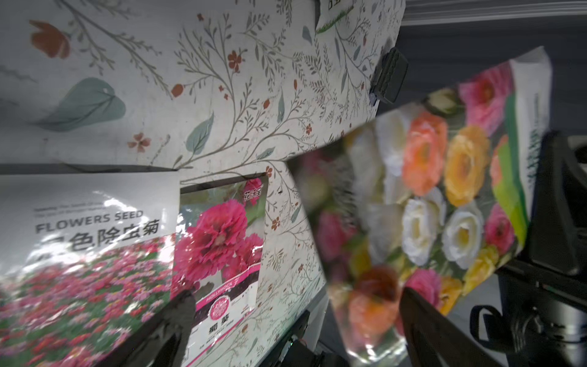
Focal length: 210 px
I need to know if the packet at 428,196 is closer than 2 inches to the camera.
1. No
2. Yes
1.
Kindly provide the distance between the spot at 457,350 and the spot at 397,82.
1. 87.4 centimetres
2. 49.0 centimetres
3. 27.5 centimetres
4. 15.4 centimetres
2.
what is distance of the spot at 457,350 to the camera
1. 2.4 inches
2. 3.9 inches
1.
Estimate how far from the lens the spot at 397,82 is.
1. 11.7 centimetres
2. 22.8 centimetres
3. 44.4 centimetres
3.
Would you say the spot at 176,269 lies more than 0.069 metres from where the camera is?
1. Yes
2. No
1.
